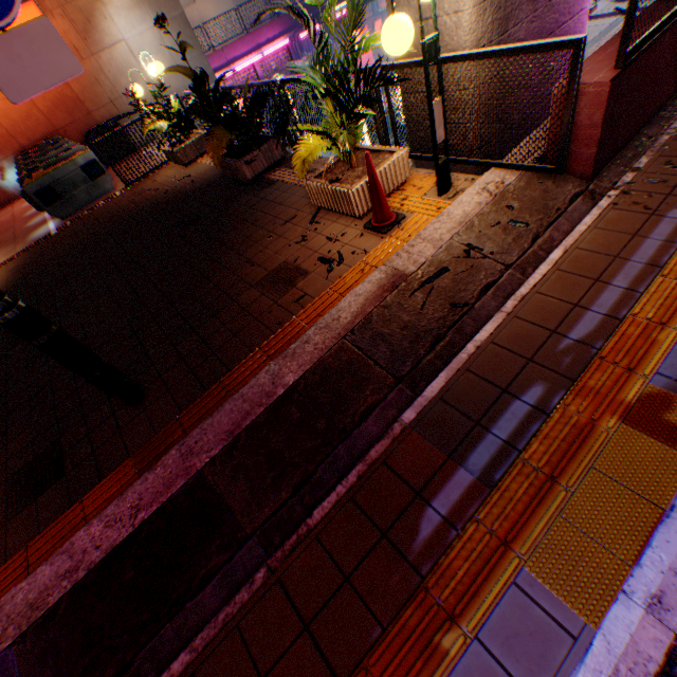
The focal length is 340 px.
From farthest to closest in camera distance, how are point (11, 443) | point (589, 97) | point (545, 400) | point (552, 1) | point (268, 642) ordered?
point (552, 1), point (11, 443), point (589, 97), point (545, 400), point (268, 642)

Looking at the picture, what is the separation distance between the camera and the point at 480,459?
91.8 inches

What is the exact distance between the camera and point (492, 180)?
4008 millimetres

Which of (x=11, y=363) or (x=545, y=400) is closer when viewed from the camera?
(x=545, y=400)

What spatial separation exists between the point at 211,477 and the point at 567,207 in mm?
4345

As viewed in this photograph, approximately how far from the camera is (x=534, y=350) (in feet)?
8.92

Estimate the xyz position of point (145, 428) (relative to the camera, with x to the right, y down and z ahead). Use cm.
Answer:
(-188, 88, 329)

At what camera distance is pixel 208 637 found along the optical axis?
2172 millimetres

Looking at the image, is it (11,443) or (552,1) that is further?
(552,1)

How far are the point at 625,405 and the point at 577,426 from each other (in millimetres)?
345

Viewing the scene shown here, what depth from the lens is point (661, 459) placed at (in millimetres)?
2012

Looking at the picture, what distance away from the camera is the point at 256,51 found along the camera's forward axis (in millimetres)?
21125

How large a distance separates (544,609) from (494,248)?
2.91 meters

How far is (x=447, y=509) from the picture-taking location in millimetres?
2205

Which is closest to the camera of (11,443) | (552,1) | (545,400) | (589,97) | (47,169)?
(545,400)

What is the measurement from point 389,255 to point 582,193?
2.18 metres

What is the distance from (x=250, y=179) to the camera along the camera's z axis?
6.56 m

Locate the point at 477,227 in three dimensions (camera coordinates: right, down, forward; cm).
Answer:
(148, -118, 361)

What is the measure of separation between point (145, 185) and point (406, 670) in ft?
36.1

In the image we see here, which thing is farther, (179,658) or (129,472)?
(129,472)

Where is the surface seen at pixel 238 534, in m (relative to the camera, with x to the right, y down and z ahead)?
(-0.72, 1.42, 2.45)

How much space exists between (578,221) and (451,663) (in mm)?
3856

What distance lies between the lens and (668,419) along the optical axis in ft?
6.99
